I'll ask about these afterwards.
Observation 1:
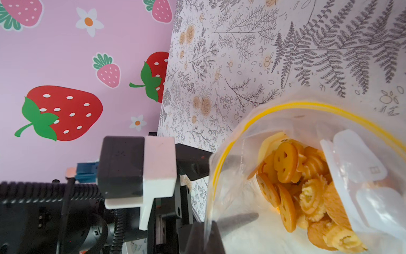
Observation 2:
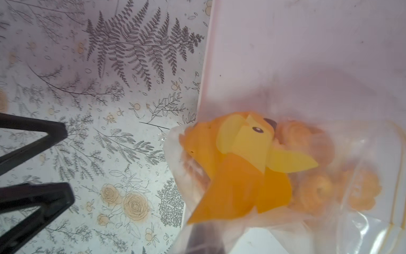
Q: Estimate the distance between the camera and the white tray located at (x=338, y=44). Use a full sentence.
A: Relative to the camera, the white tray located at (x=338, y=44) sits at a depth of 7.4 in.
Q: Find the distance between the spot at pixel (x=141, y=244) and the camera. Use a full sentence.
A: The spot at pixel (x=141, y=244) appears at a camera distance of 9.7 in.
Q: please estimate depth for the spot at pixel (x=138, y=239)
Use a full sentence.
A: The spot at pixel (x=138, y=239) appears at a camera distance of 9.8 in.
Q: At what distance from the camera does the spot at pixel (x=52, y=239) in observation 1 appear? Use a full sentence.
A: The spot at pixel (x=52, y=239) in observation 1 sits 5.5 in from the camera.
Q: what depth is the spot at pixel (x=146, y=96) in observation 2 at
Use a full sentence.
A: Relative to the camera, the spot at pixel (x=146, y=96) in observation 2 sits at a depth of 9.1 in.
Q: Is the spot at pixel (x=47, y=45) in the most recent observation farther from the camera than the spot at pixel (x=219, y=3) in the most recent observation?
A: Yes
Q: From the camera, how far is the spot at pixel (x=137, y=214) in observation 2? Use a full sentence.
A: Seen from the camera, the spot at pixel (x=137, y=214) in observation 2 lies at a depth of 9.7 in.
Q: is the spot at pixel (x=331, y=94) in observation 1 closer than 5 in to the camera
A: No
